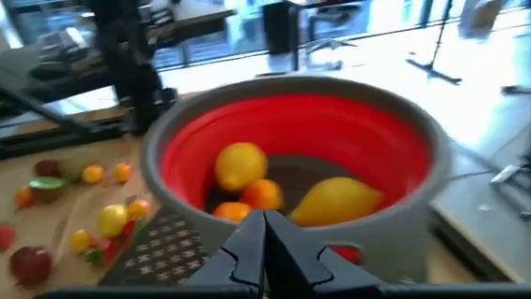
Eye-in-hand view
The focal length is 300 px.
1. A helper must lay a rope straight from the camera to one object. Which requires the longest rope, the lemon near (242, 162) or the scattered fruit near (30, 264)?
the scattered fruit
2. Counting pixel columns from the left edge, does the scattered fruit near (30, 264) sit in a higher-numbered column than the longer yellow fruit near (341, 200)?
no
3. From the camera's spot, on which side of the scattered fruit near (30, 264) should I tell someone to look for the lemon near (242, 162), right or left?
right
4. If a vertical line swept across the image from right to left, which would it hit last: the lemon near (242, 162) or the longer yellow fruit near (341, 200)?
the lemon
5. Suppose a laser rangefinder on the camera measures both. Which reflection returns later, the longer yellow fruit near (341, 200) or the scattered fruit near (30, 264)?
the scattered fruit
